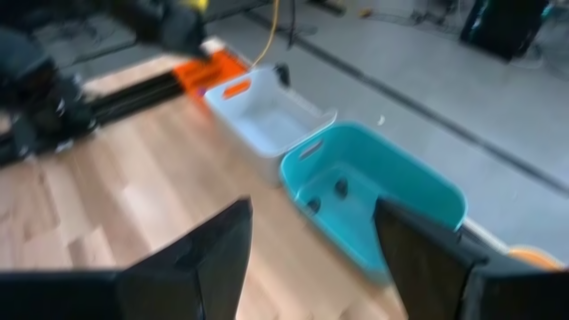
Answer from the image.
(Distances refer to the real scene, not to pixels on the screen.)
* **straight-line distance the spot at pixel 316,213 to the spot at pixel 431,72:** 2.2 metres
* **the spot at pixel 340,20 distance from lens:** 2.9 metres
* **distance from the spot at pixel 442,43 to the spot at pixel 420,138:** 1.3 metres
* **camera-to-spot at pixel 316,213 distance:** 0.4 metres
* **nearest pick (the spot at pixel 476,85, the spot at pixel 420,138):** the spot at pixel 420,138
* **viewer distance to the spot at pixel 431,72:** 2.2 metres
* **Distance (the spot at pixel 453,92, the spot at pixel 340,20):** 1.4 metres
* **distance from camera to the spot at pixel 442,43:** 2.5 metres
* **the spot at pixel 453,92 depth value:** 2.0 metres
